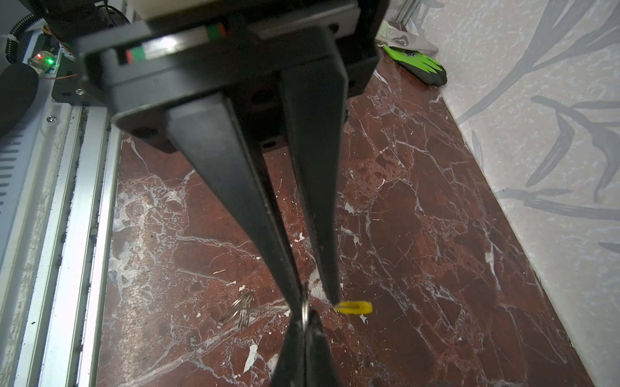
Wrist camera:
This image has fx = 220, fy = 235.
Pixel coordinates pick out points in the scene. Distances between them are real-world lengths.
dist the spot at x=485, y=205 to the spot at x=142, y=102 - 0.599 m.
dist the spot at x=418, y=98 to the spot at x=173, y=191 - 0.581 m.
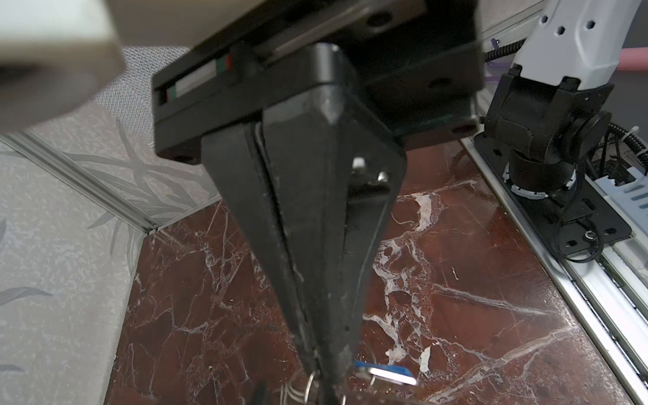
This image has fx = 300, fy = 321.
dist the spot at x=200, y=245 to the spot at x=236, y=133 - 0.587 m.
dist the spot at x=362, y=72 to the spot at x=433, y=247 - 0.368 m.
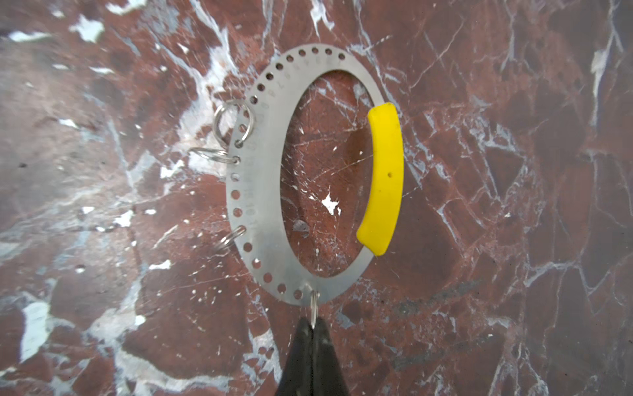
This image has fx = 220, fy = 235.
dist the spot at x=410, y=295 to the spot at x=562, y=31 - 0.246 m.
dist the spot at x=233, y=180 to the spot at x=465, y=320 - 0.215 m.
